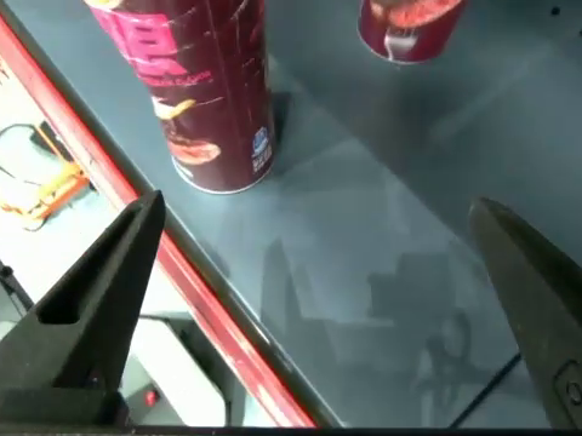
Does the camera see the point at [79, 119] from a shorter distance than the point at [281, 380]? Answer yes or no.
no

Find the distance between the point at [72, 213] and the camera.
About 1.293 metres from the camera.

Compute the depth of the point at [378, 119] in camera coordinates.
About 0.274 metres from the camera.

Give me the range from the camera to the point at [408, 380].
I'd estimate 0.216 metres.

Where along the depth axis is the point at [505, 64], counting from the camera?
Close to 0.291 metres.

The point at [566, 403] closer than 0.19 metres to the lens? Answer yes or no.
yes

